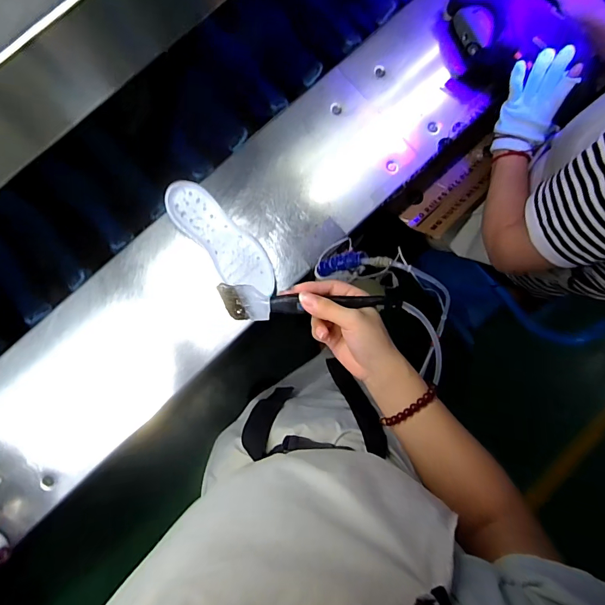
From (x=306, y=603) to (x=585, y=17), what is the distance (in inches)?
34.66

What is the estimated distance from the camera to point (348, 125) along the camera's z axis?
74.9cm

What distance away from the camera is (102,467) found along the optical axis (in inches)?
25.99

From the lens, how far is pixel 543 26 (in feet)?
2.035

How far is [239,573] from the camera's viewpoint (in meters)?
0.212

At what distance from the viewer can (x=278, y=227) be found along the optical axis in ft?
2.296

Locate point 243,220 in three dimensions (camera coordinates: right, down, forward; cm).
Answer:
(-10.2, -14.1, 70.1)

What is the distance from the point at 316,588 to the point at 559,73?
2.498 ft

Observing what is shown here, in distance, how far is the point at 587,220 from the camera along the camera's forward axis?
50.9 centimetres

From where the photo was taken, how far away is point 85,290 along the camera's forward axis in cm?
66.9

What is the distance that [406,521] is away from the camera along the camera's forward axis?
0.787ft

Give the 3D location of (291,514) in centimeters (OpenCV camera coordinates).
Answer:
(-0.7, 13.1, 25.1)

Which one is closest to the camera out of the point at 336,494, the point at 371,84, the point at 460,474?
the point at 336,494

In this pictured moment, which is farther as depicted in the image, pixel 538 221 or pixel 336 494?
pixel 538 221

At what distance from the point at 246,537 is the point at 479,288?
1.057 meters

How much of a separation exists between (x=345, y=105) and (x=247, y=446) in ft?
1.928

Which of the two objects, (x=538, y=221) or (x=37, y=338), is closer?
(x=538, y=221)

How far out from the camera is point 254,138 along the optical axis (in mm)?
704

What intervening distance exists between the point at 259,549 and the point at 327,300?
0.216m

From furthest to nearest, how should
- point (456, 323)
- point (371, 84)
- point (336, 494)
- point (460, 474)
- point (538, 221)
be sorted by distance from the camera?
1. point (456, 323)
2. point (371, 84)
3. point (538, 221)
4. point (460, 474)
5. point (336, 494)

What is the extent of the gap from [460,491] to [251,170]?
57.0 cm

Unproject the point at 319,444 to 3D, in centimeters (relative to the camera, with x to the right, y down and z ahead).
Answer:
(1.9, 15.5, 44.4)

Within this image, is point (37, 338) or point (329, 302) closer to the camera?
point (329, 302)
